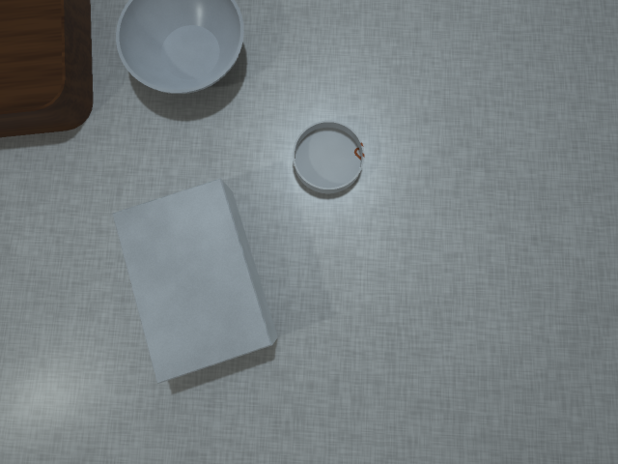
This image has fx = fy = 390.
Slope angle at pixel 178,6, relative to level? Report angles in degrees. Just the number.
44
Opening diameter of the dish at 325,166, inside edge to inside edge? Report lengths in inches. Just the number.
2
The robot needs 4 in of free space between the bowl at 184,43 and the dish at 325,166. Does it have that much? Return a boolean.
False
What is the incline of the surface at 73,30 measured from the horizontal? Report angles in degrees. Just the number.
90
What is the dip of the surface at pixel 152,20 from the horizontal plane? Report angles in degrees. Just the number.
44
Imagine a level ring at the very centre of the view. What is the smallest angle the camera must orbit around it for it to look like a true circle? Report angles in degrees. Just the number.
8
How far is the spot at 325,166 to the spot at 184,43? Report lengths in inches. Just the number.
6
